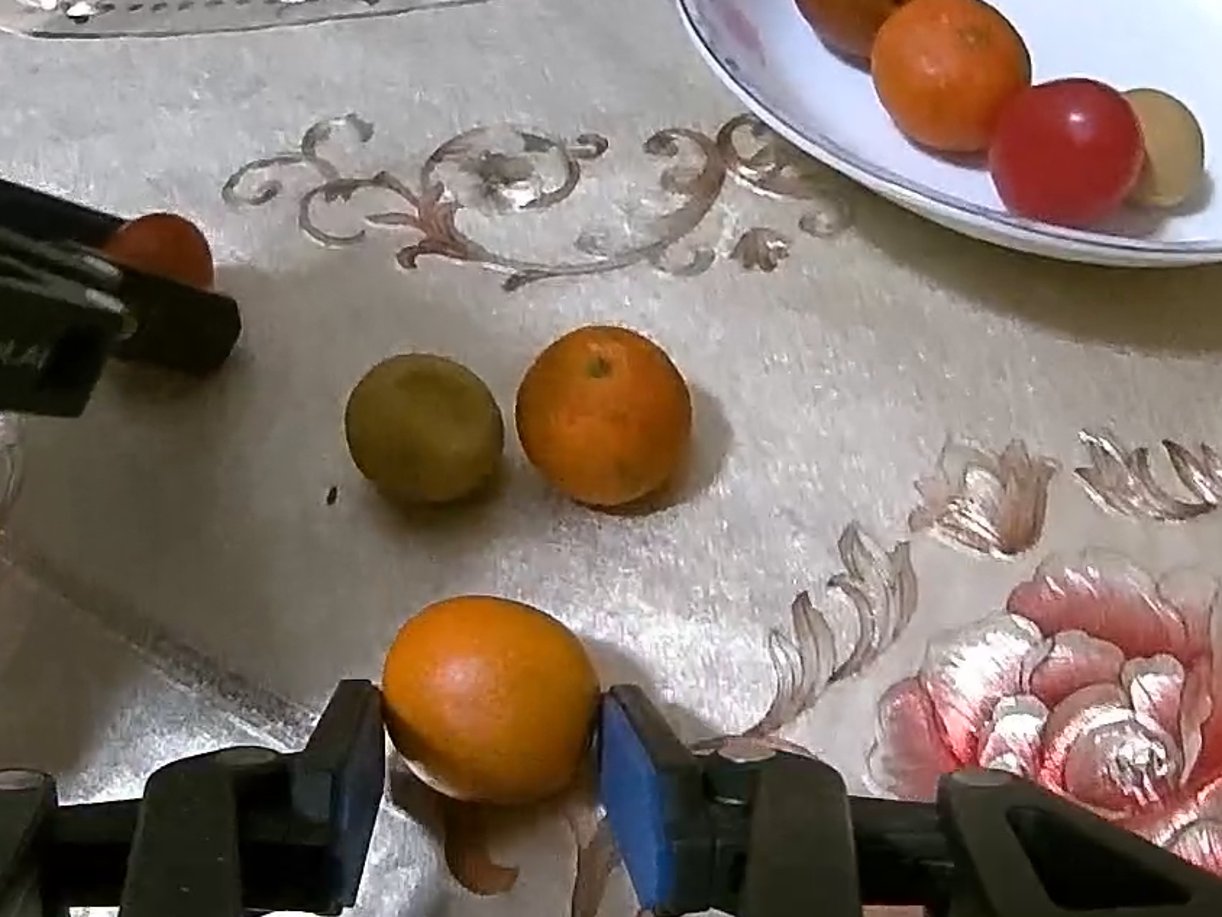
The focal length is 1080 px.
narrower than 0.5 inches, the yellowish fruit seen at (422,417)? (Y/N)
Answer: N
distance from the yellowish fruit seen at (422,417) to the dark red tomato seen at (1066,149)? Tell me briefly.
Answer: Around 5.0 inches, point to point.
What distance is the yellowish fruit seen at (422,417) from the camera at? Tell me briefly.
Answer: About 7.2 inches.
